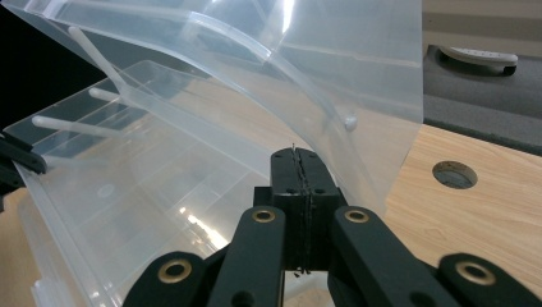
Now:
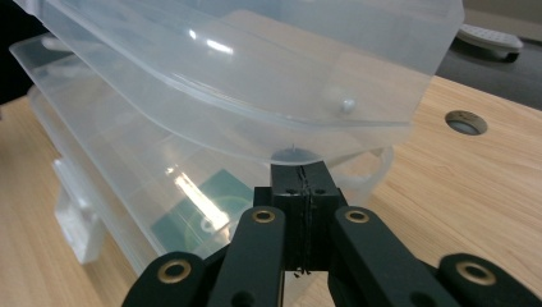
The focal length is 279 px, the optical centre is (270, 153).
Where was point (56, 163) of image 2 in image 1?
[36, 285]
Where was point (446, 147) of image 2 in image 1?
[436, 206]
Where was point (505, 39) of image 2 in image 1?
[499, 54]
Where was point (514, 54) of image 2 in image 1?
[511, 67]
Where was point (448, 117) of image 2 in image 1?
[436, 169]
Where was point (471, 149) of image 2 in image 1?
[462, 205]
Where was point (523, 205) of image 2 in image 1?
[524, 271]
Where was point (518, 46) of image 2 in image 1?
[514, 59]
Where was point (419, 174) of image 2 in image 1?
[410, 241]
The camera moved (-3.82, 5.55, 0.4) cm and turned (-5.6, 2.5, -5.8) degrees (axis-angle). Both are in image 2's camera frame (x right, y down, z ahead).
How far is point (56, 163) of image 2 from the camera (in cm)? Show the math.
In image 1: (36, 285)
Lens distortion: small
With the camera's turn undone = (36, 285) rotated by (5.6, -2.5, 5.8) degrees = (13, 233)
Parallax in y = 233 - 163 = 70 px
Pixels from centre = 233 - 153 = 80 px
Depth = (focal length · move down - pixels from centre · move ahead) / parallax = (279 · 5.55 - 80 · 0.4) / 70 = (1548.45 - 32) / 70 = 1516.45 / 70 = 21.7 cm
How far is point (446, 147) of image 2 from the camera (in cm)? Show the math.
In image 1: (436, 206)
Lens distortion: small
With the camera's turn undone = (436, 206) rotated by (5.6, -2.5, 5.8) degrees = (413, 192)
Parallax in y = 192 - 147 = 45 px
Pixels from centre = 192 - 153 = 39 px
Depth = (focal length · move down - pixels from centre · move ahead) / parallax = (279 · 5.55 - 39 · 0.4) / 45 = (1548.45 - 15.6) / 45 = 1532.85 / 45 = 34.1 cm
